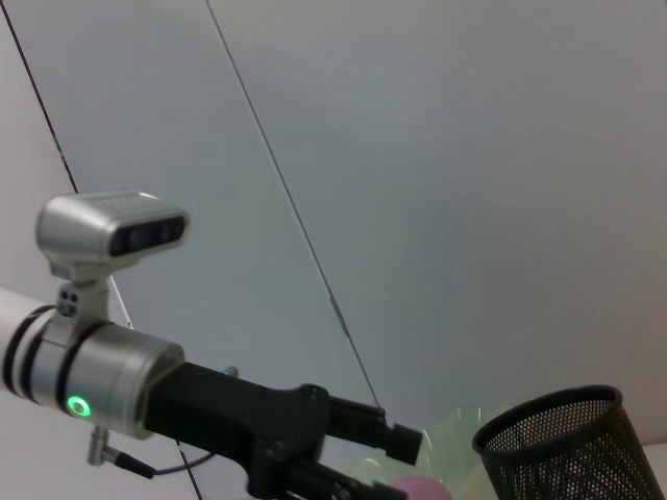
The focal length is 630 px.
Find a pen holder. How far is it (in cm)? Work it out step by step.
Location: (563, 447)
Edge pixels: (472, 442), (639, 442)
Size in pixels = 639 - 472 = 167 px
True size ≈ 8.4 cm
Depth = focal length · true size / size in pixels = 630 · 8.4 / 167 = 31.7 cm
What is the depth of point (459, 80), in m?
0.539
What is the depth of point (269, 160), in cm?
69.9
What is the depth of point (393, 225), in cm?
61.3
